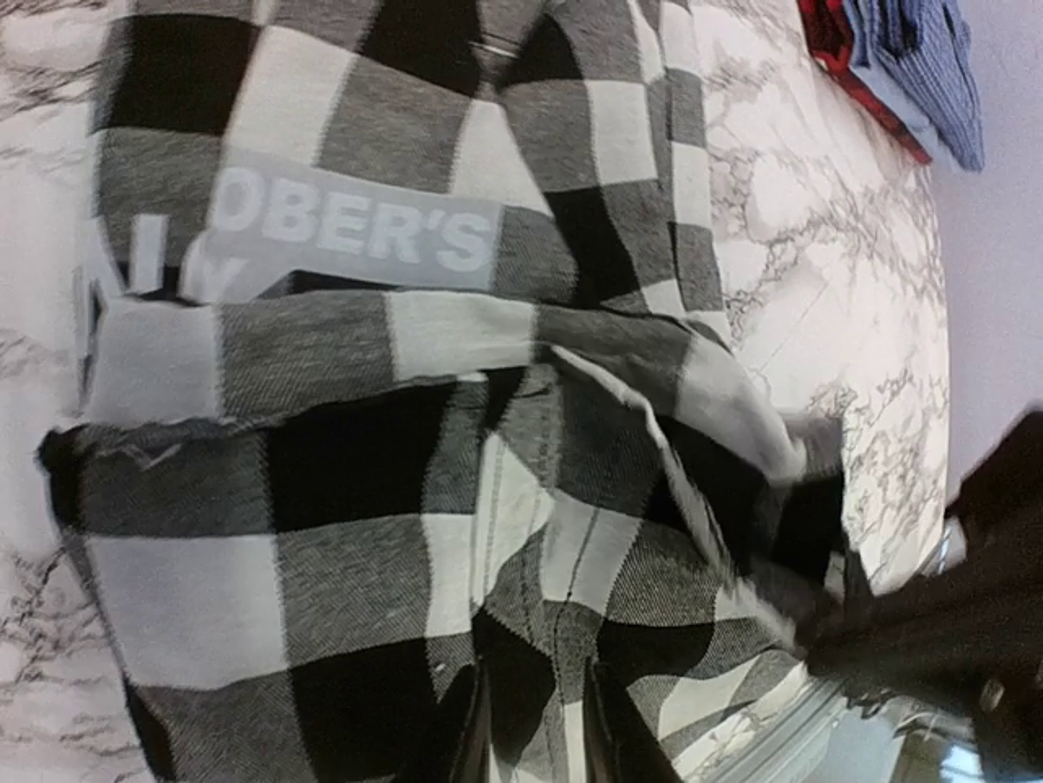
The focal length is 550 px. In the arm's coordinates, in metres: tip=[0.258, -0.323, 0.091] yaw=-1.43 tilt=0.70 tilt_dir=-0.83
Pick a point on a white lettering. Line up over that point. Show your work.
White lettering: pixel (290, 221)
Going straight down, the gripper lands at: (424, 598)
Gap right in the picture ≈ -0.028 m
Gap up in the picture ≈ 0.098 m
Picture right, in the arm's axes = (cos(yaw), sin(yaw)) = (cos(-1.43), sin(-1.43)) = (0.140, -0.990)
Picture up, in the arm's axes = (-sin(yaw), cos(yaw)) = (0.990, 0.140)
Move = gap right × picture right + gap up × picture up = -0.028 × (0.140, -0.990) + 0.098 × (0.990, 0.140) = (0.093, 0.041) m
Target = tip + move = (0.258, -0.323) + (0.093, 0.041) = (0.351, -0.282) m
Distance to move = √(0.093² + 0.041²) = 0.102 m
Lined up to begin with (within 0.02 m)? 0.102 ≥ 0.02, so no
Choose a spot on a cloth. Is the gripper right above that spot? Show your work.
Cloth: pixel (827, 28)
Going straight down, the gripper lands at: (424, 598)
Gap right in the picture ≈ 0.307 m
Gap up in the picture ≈ 0.307 m
Picture right, in the arm's axes = (cos(yaw), sin(yaw)) = (cos(-1.43), sin(-1.43)) = (0.140, -0.990)
Picture up, in the arm's axes = (-sin(yaw), cos(yaw)) = (0.990, 0.140)
Move = gap right × picture right + gap up × picture up = 0.307 × (0.140, -0.990) + 0.307 × (0.990, 0.140) = (0.347, -0.261) m
Target = tip + move = (0.258, -0.323) + (0.347, -0.261) = (0.605, -0.584) m
Distance to move = √(0.347² + (-0.261)²) = 0.434 m
Lined up (within 0.02 m)? 0.434 ≥ 0.02, so no
